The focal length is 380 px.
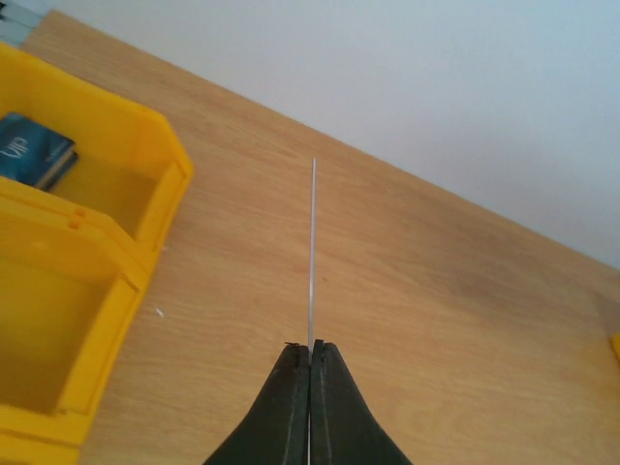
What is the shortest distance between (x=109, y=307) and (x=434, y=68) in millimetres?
426

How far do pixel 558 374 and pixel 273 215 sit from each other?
0.475 meters

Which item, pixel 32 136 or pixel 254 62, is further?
pixel 254 62

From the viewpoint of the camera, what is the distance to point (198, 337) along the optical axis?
0.328 meters

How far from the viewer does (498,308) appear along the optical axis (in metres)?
0.549

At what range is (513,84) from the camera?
1.524ft

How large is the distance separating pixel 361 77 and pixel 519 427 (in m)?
0.472

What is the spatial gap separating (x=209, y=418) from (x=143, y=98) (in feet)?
1.112

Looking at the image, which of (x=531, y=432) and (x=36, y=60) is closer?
(x=36, y=60)

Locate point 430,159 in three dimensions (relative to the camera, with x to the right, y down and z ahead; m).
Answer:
(0.190, -0.108, 0.581)

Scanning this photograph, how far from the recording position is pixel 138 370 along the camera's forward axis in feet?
0.963

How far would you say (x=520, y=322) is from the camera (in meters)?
0.561

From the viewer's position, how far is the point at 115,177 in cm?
35.8

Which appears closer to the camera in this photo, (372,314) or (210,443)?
(210,443)

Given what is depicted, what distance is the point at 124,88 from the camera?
0.416 meters

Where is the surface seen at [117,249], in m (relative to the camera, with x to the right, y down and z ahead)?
(-0.134, 0.014, 0.267)

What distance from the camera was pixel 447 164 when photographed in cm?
58.7
